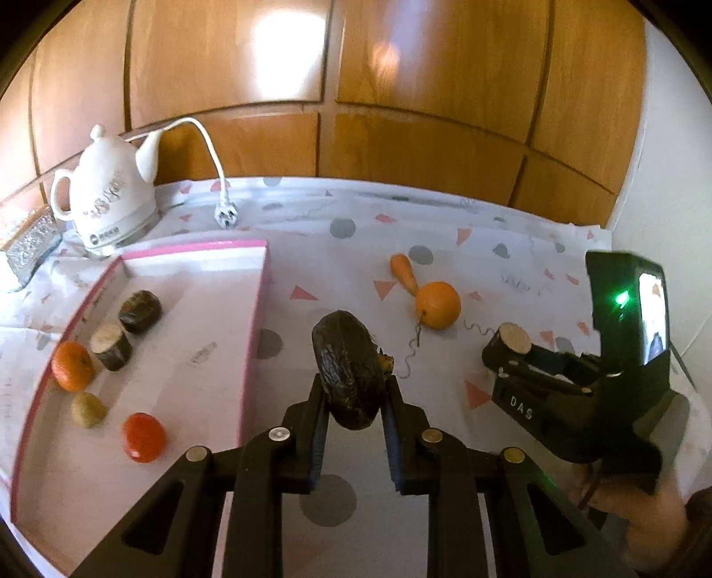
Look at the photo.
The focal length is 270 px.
A string stretched from the point at (212, 274) to the point at (449, 365) would measure twenty-three centimetres.
The camera's distance to the point at (519, 266) comes out to thirty-four centimetres.
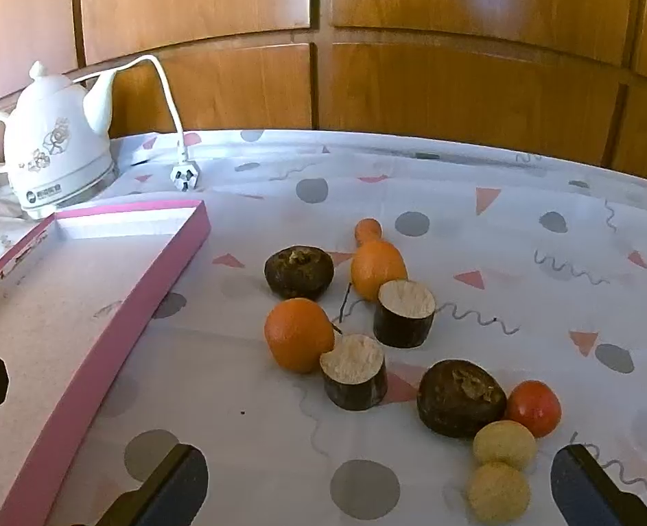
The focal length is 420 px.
A string stretched from the point at (591, 204) to the point at (31, 158) would measure sixty-three centimetres.
The camera's distance to the point at (288, 228) comes out to thirty-six centimetres.
